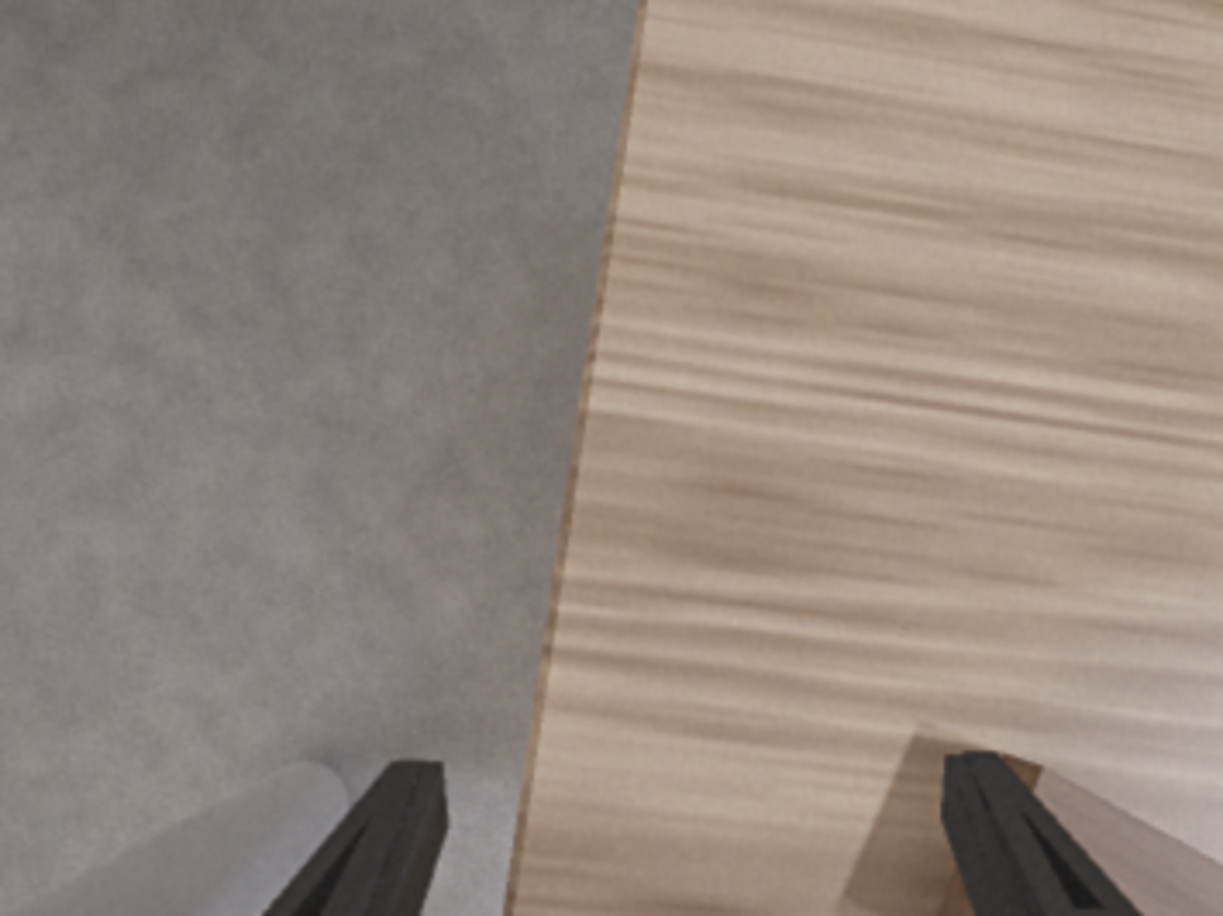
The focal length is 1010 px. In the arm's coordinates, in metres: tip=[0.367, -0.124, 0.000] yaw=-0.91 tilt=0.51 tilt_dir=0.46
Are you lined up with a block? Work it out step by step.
Block: at (1193, 910)
Going straight down, the gripper lands at: (653, 725)
Offset right in the image ≈ 0.091 m
Offset up in the image ≈ -0.031 m
Image right, in the arm's axes = (cos(yaw), sin(yaw)) = (cos(-0.91), sin(-0.91)) = (0.614, -0.790)
Image up, in the arm's axes = (-sin(yaw), cos(yaw)) = (0.790, 0.614)
Move = offset right · image right + offset up · image up = 0.091 · (0.614, -0.790) + (-0.031) · (0.790, 0.614) = (0.031, -0.091) m
Goal = tip + move = (0.367, -0.124) + (0.031, -0.091) = (0.398, -0.215) m
Distance to move = √(0.031² + (-0.091)²) = 0.096 m
Lined up (within 0.02 m)? 0.096 ≥ 0.02, so no
